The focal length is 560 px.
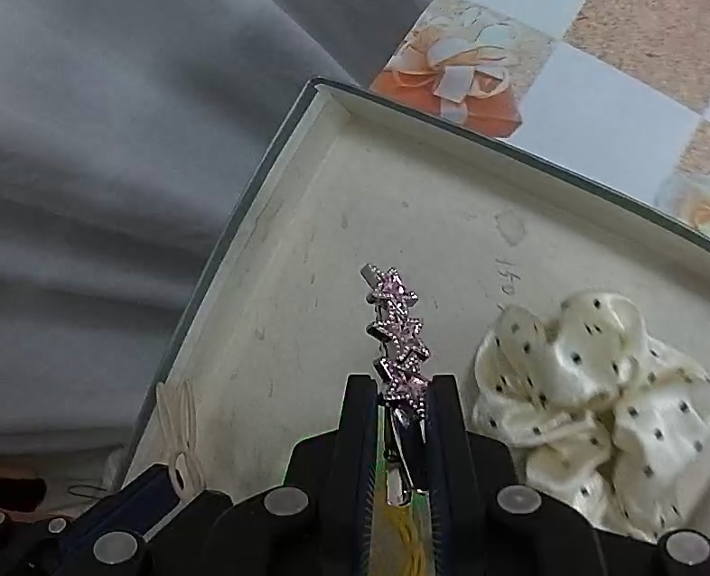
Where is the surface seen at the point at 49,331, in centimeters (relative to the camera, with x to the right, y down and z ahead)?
(-35.1, 5.4, 56.8)

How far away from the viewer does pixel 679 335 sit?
0.17 meters

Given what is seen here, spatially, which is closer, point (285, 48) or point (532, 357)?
point (532, 357)

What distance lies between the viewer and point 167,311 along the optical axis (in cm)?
73.2

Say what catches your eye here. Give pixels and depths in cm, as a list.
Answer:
- cream tray (267, 218): 23.1 cm
- pink star clip (398, 335): 12.8 cm

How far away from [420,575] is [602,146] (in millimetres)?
173

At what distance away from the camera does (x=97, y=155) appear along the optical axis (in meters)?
0.40

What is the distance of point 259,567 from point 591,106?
198mm

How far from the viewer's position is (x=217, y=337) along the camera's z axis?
24.2 cm

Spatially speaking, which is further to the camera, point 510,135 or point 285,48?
point 285,48

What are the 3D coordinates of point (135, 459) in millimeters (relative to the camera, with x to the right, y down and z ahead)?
(-102, 79, 233)

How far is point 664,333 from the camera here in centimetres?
17.1

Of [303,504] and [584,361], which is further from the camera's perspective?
[584,361]

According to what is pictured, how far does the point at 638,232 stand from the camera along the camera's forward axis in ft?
0.55

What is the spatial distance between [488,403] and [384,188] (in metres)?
0.10

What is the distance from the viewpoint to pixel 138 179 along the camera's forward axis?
446 millimetres

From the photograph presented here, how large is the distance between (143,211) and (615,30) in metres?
0.41

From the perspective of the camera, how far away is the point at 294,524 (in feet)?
0.25
